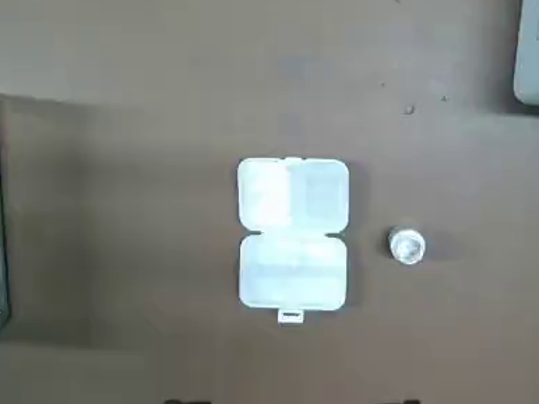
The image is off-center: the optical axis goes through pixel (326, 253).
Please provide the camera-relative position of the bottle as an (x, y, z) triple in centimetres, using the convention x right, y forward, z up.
7.7, 53.0, 0.8
